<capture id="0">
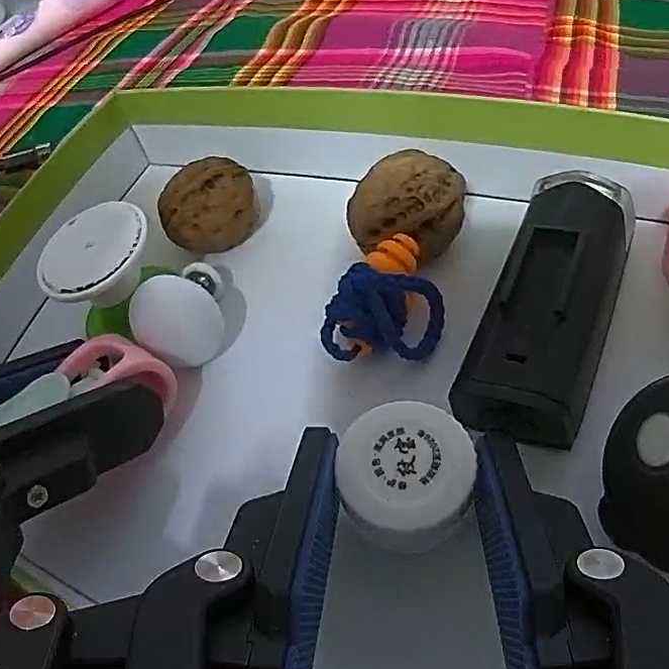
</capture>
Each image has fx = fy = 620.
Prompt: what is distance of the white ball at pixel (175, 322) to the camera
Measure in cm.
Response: The white ball at pixel (175, 322) sits about 14.3 cm away.

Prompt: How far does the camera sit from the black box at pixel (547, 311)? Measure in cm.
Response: Roughly 12.7 cm.

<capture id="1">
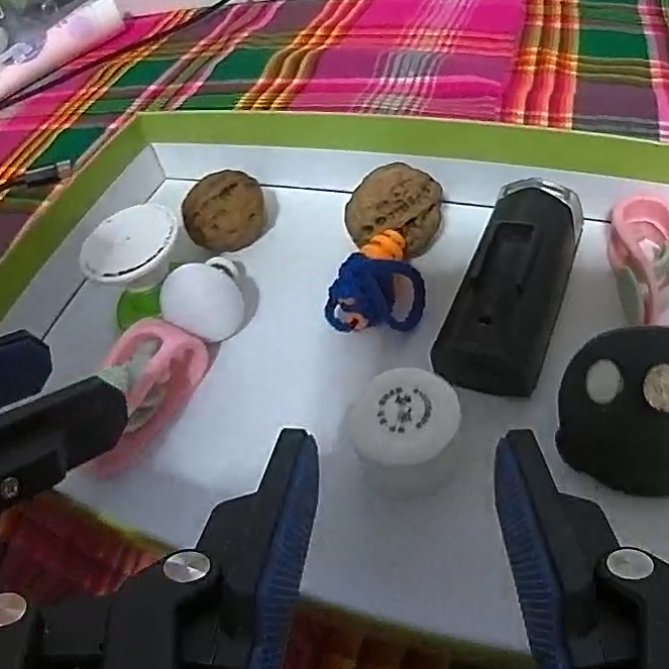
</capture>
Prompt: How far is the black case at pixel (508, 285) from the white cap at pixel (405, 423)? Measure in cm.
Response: Around 4.7 cm, point to point.

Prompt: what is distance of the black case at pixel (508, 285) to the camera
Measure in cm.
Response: Roughly 16.1 cm.

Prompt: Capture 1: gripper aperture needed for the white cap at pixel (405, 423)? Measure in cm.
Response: 2.5 cm wide.

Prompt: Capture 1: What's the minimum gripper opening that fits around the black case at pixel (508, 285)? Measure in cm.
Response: Just about 2.8 cm.

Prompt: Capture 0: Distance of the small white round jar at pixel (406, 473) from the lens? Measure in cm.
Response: 10.8 cm from the camera.

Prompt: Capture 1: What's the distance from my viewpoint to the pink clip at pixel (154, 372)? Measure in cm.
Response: Roughly 16.1 cm from the viewpoint.

